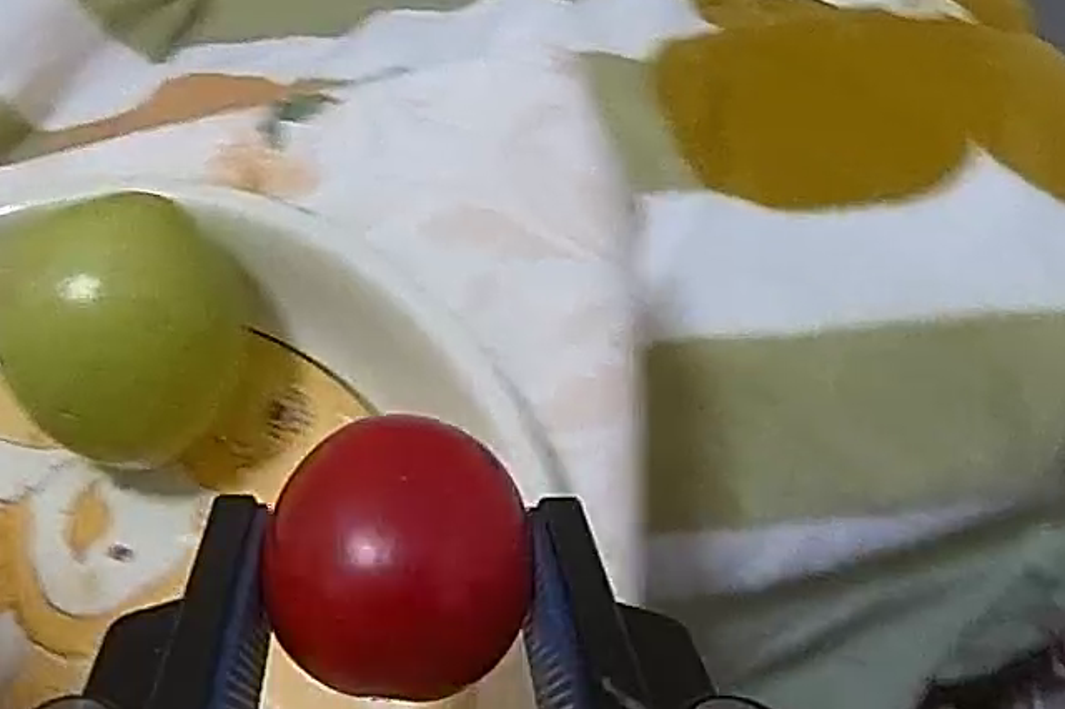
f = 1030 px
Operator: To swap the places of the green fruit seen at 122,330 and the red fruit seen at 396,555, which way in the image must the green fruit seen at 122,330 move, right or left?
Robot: right
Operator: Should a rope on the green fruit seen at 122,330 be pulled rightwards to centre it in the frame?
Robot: yes
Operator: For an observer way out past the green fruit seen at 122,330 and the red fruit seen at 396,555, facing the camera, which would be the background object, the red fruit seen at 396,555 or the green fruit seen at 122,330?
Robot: the red fruit
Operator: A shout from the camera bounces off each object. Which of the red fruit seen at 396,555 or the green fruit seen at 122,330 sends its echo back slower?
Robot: the green fruit
